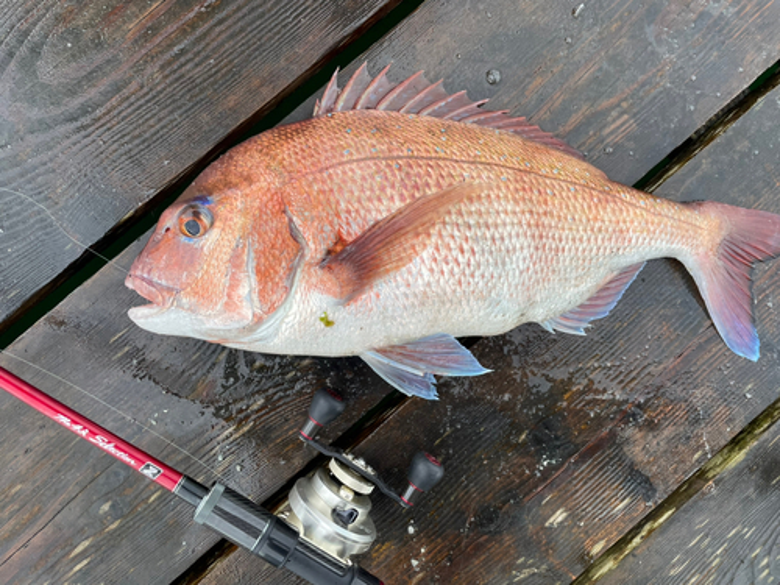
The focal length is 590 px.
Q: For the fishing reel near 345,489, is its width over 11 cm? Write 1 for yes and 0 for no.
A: 0
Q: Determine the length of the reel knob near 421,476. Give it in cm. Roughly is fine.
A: 4 cm
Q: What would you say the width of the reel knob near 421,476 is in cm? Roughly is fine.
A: 2 cm
